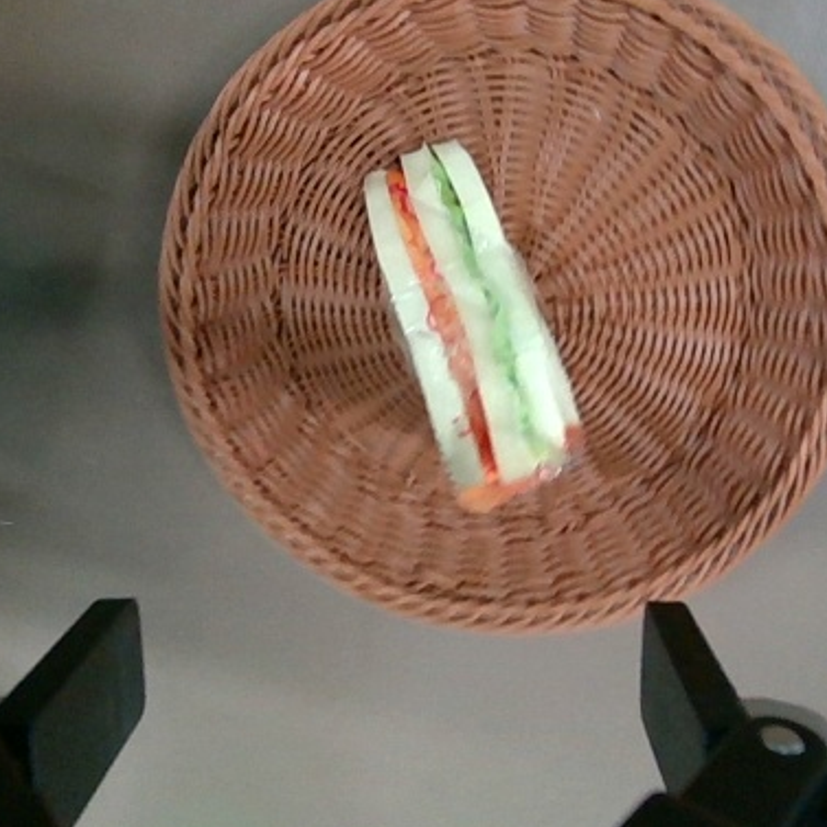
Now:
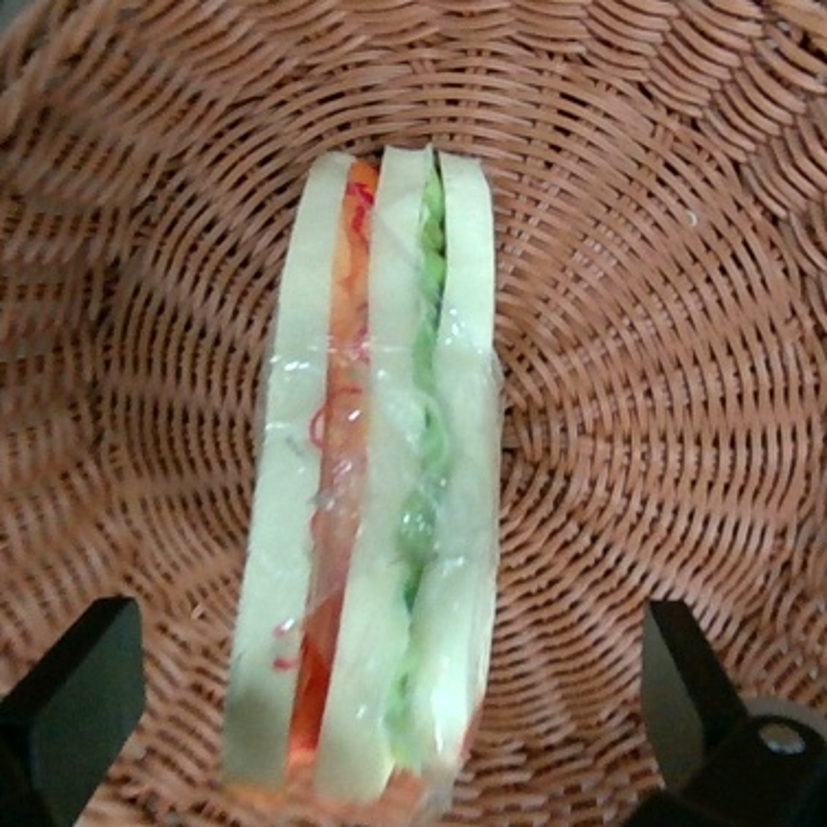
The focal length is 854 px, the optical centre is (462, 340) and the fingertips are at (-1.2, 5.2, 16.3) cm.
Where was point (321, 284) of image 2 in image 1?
[399, 248]
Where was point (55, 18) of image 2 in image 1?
[198, 170]
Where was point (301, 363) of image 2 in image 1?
[408, 294]
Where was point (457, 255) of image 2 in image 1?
[466, 200]
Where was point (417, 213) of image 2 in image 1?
[434, 186]
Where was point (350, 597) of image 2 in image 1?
[482, 391]
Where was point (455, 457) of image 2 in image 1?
[507, 304]
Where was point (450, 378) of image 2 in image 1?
[490, 268]
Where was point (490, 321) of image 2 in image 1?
[499, 229]
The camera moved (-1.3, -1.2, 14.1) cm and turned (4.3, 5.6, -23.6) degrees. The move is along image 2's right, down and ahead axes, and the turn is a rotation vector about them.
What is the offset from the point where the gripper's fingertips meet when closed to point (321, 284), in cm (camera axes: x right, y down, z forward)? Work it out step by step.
Match in image 1: (399, 248)
Lens distortion: small, but the parallax is too slight for a reliable depth
Depth ~ 18.6 cm
Right of the camera = (x - centre x) * depth / focal length = (321 - 462) * 18.6 / 854 = -3.1 cm
Down from the camera = (y - centre y) * depth / focal length = (284 - 340) * 18.6 / 854 = -1.2 cm
Offset = (right, down, depth) - fingertips = (-3.1, -1.2, 18.6) - (-1.2, 5.2, 16.3) = (-1.9, -6.4, 2.3) cm
Between the fingers? no
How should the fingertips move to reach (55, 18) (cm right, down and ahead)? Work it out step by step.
Match in image 1: (198, 170)
Lens distortion: small
With the camera's turn undone = (198, 170) rotated by (-4.3, -5.6, 23.6) degrees = (191, 121)
Shift in x = 191 - 55 = 136 px
Pixels from centre = 191 - 462 = -271 px
Depth = (focal length * move right - pixels from centre * move ahead) / shift = (854 * (-1.3) - (-271) * 14.1) / 136 = (-1110.2 - (-3821.1)) / 136 = 2710.9 / 136 = 19.9 cm
Right of the camera ~ -9.6 cm
Down from the camera ~ -7.6 cm
Offset = (right, down, depth) - fingertips = (-9.6, -7.6, 19.9) - (-1.2, 5.2, 16.3) = (-8.4, -12.8, 3.6) cm
Between the fingers? no
